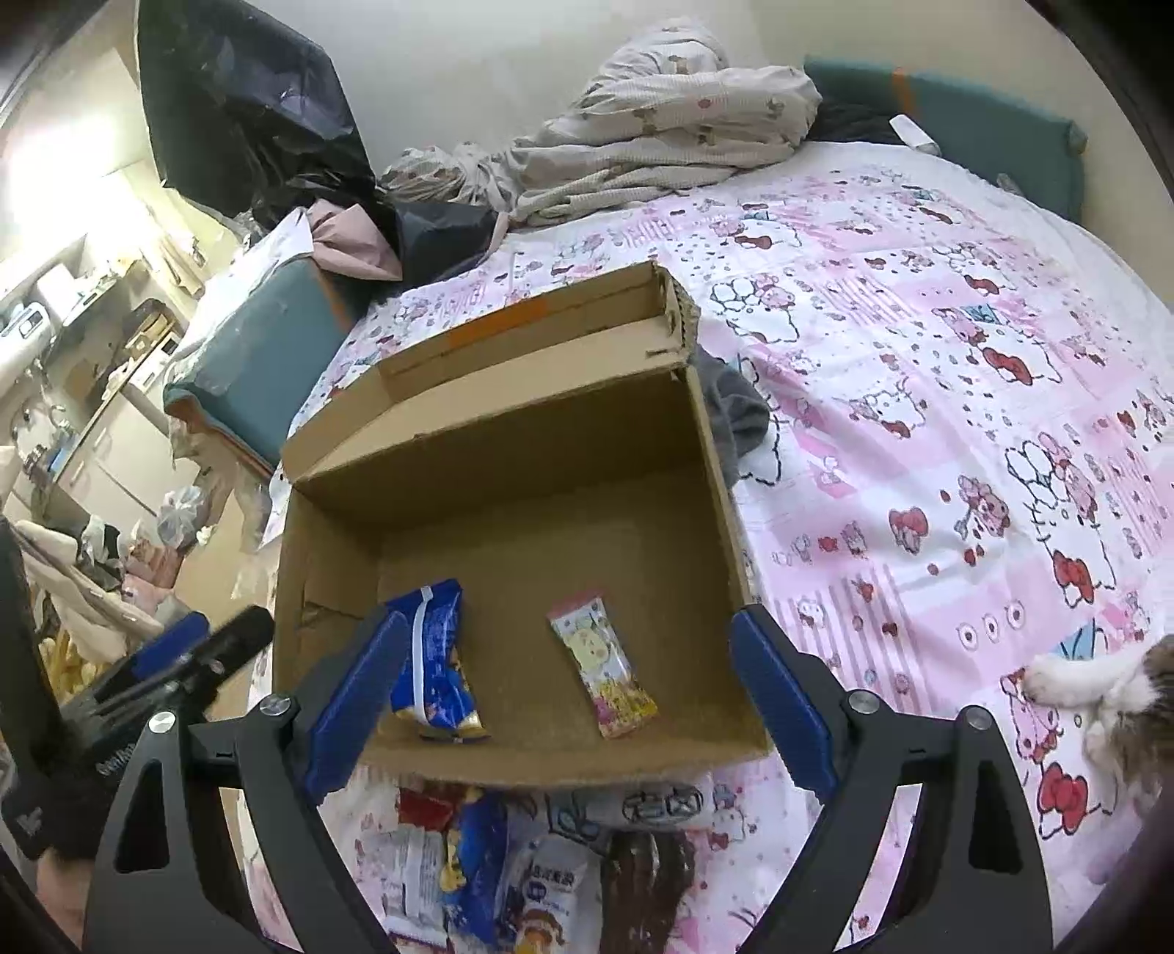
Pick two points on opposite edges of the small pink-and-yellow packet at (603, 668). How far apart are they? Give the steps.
True size ≈ 3.1 cm
Opposite edges: (580, 679), (627, 657)
Size in the image = √((627 - 580)² + (679 - 657)²) = 52 px
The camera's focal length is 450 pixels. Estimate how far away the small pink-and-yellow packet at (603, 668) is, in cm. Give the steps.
Distance from the camera = focal length · true size / size in the image = 450 · 3.1 / 52 = 26.8 cm
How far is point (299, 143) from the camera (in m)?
0.686
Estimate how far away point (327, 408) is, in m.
0.342
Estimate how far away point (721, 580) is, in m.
0.261
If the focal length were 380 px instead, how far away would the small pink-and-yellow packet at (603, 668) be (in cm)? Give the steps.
Distance from the camera = focal length · true size / size in the image = 380 · 3.1 / 52 = 22.7 cm
